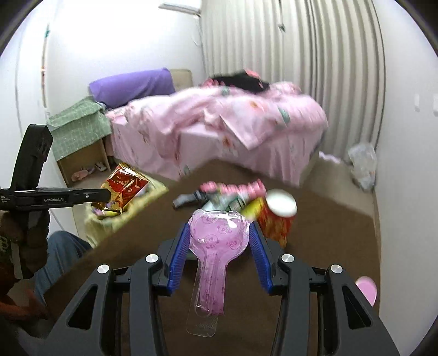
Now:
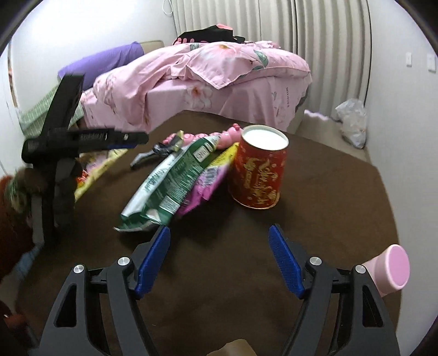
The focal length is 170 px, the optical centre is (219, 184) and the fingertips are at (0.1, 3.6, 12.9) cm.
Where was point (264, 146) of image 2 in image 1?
[281, 214]
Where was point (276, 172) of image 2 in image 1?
[286, 227]
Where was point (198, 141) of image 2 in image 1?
[232, 195]
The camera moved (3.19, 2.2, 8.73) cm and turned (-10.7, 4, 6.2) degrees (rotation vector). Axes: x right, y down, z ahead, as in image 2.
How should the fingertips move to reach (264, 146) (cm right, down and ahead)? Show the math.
Same point in image 1: (281, 214)
Lens distortion: too large to triangulate
Estimated depth ≈ 15.5 cm
Right of the camera ≈ 4.3 cm
Down from the camera ≈ -3.6 cm
From the fingertips = (right, down, depth) - fingertips = (4.3, -3.6, 15.5) - (0.1, 3.6, 12.9) = (4.2, -7.2, 2.6) cm
Would the fingertips close on that exact spot? no
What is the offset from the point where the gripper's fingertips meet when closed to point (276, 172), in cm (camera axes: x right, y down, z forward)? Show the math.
Same point in image 1: (286, 227)
Lens distortion: too large to triangulate
Estimated depth ≈ 17.2 cm
Right of the camera ≈ 6.1 cm
Down from the camera ≈ -1.2 cm
From the fingertips = (right, down, depth) - fingertips = (6.1, -1.2, 17.2) - (0.1, 3.6, 12.9) = (6.0, -4.8, 4.3) cm
Would the fingertips close on that exact spot? no
